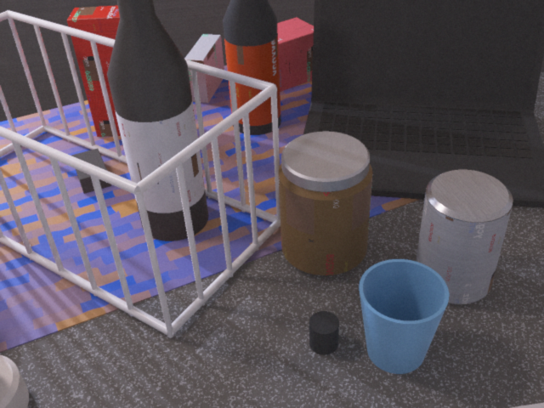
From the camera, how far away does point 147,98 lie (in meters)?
0.560

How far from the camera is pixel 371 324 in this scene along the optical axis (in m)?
0.494

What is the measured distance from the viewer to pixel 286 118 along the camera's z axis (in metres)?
0.861

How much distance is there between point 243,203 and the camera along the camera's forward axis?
2.281ft

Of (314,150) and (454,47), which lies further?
(454,47)

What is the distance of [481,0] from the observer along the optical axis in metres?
0.788

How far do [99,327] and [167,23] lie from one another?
0.753m

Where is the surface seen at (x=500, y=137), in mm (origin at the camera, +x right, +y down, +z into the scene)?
(289, -85, 778)

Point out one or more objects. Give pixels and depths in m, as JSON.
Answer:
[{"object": "cap", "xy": [324, 332], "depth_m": 0.527}, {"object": "laptop", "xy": [433, 89], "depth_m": 0.839}]

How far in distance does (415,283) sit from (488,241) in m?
0.073

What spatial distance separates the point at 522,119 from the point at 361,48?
233mm

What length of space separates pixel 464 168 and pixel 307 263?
251 millimetres

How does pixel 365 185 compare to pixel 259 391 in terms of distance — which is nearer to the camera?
pixel 259 391

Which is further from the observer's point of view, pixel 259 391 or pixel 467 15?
pixel 467 15

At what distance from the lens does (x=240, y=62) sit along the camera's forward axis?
0.767 m

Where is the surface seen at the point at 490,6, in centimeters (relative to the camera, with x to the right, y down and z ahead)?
(28.1, -25.4, 78.9)

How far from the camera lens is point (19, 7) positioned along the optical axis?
1.117 m

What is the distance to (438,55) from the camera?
0.822 meters
